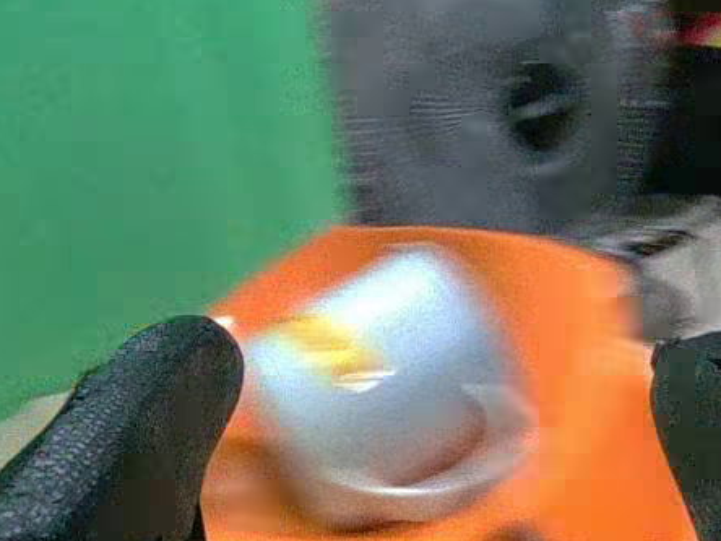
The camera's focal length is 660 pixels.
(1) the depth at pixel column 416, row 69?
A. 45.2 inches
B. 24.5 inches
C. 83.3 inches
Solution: B
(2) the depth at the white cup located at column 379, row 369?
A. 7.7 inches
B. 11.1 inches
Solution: A
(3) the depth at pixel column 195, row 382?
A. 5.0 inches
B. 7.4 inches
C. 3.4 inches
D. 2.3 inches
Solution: C
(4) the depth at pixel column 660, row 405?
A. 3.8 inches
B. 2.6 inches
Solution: A
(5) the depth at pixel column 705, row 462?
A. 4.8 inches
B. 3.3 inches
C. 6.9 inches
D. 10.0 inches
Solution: B
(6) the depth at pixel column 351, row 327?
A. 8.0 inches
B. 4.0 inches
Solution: A
